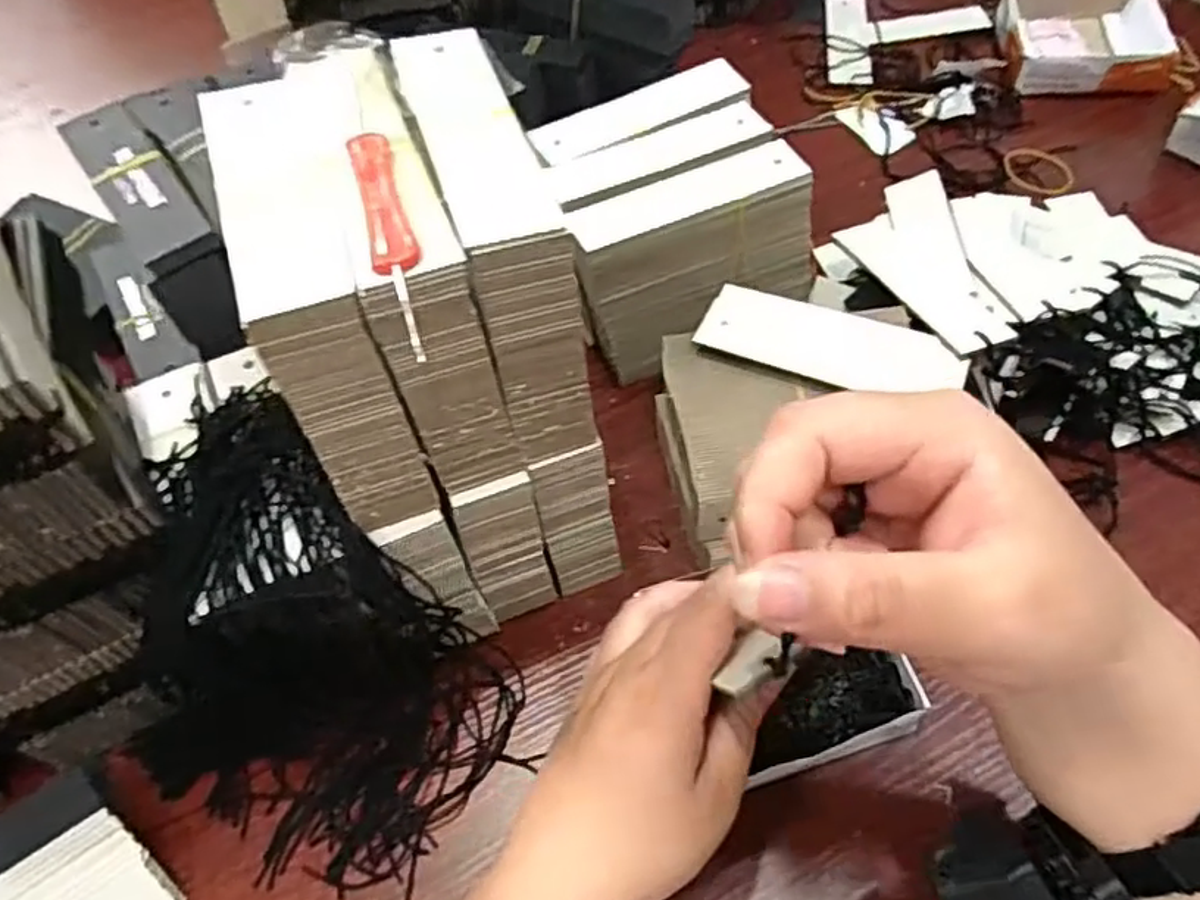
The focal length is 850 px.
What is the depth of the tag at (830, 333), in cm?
42.3
